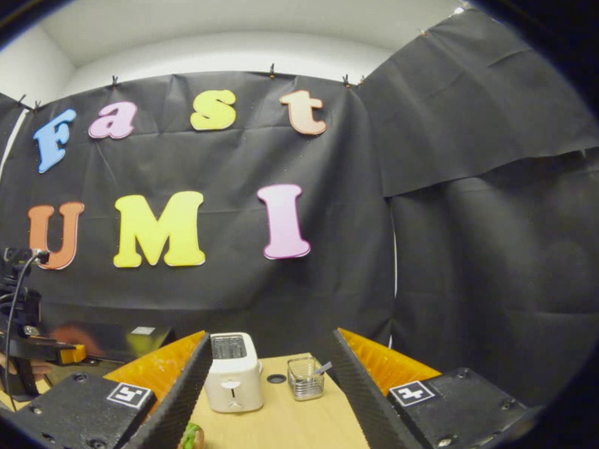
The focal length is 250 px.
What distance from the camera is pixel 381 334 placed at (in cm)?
91.9

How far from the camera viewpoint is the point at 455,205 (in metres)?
0.681

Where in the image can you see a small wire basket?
(304, 378)

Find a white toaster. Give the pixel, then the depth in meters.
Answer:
[231,371], 0.385 meters

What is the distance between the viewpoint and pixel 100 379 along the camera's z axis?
0.049 m

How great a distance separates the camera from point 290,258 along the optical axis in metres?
0.863

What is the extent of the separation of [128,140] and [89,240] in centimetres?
49.8

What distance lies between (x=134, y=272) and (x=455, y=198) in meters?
1.144

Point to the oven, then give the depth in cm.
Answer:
[110, 336], 38.8 cm

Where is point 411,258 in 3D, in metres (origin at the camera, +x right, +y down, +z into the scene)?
(0.448, 0.140, 0.869)

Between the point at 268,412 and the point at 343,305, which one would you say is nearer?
the point at 268,412

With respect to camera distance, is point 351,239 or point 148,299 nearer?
point 148,299

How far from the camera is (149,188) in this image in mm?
759

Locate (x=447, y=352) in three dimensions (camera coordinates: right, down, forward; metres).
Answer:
(0.562, 0.494, 0.623)

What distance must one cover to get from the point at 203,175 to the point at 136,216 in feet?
1.007

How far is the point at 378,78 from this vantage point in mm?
933

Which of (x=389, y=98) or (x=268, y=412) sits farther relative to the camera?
(x=389, y=98)

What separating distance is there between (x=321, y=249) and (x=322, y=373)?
1.702ft

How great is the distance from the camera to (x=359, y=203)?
97.7cm

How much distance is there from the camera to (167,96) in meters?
0.834
